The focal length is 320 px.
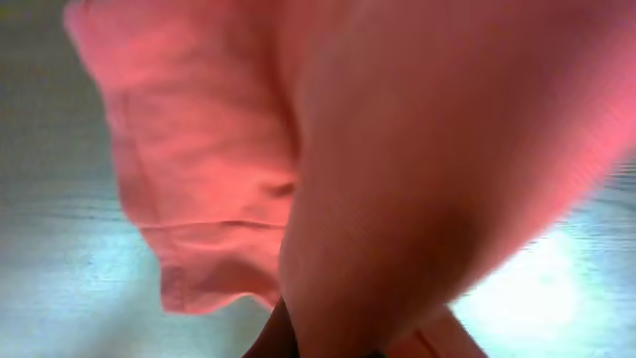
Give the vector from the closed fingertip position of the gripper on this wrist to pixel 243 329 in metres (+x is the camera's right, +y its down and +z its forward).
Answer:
(-0.070, 0.114, 0.221)

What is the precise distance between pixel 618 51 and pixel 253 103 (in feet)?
0.599

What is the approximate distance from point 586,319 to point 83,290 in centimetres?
46.1

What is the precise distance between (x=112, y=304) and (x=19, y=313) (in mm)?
130

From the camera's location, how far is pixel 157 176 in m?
0.230

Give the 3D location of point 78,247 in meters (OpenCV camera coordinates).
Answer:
(-0.230, 0.067, 0.310)

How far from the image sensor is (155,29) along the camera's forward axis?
0.630ft

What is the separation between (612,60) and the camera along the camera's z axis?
141 mm

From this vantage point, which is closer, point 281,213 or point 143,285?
point 281,213

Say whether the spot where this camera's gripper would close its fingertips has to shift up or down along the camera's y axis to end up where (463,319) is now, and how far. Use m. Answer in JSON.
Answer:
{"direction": "down", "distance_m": 0.085}

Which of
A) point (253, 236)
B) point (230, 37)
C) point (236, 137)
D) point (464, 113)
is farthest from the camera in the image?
point (253, 236)

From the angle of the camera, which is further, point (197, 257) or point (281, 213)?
point (197, 257)

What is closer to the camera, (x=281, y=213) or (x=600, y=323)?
(x=281, y=213)

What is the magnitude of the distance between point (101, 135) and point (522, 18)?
0.292 metres

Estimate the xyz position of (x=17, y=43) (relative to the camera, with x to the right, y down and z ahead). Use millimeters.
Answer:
(-225, -102, 242)

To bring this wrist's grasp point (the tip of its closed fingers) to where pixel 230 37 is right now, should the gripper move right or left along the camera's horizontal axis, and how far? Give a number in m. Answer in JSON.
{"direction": "left", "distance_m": 0.049}

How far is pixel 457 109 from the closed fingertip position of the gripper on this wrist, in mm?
99

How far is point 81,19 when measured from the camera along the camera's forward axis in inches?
7.71

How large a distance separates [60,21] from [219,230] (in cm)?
18.9

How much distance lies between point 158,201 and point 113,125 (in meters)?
0.061

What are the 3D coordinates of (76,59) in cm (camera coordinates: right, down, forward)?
(-17.9, -8.9, 23.9)

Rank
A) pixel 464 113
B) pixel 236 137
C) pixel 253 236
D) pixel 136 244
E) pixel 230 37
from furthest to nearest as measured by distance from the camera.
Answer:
pixel 136 244
pixel 253 236
pixel 236 137
pixel 230 37
pixel 464 113

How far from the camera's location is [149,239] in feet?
0.812

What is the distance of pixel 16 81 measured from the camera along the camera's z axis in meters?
0.254

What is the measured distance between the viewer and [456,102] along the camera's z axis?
13.9cm

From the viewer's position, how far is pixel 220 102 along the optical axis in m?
0.206

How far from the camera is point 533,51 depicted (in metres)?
0.139
